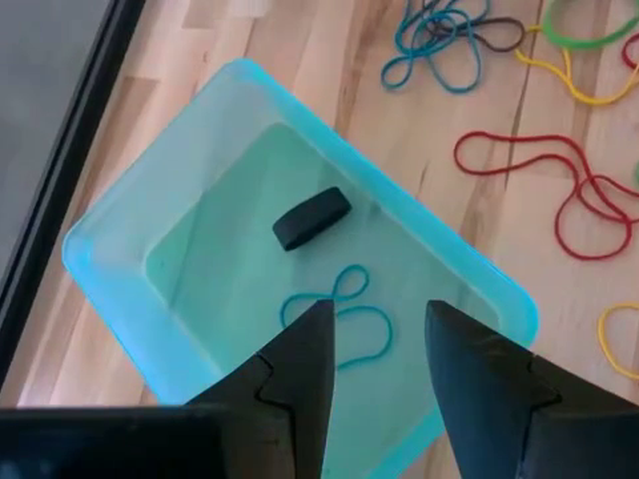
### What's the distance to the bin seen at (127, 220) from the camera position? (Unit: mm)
326

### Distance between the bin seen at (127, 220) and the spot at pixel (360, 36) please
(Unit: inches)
9.0

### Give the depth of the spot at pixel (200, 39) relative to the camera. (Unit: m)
0.393

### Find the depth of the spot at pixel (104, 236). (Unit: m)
0.320

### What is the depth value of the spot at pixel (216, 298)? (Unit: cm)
32.9

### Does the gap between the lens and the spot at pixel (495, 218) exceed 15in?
No

